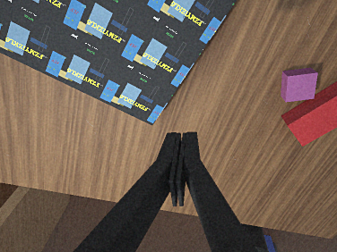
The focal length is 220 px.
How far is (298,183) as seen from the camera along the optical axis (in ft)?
1.04

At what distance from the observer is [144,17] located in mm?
185

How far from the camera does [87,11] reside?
0.19 m

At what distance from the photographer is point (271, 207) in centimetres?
35.4

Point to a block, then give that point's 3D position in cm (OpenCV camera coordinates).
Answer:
(298, 84), at (14.0, -4.4, 21.2)

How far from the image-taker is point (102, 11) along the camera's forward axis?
187mm

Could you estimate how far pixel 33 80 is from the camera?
0.853 feet

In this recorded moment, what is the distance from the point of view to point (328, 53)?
8.01 inches
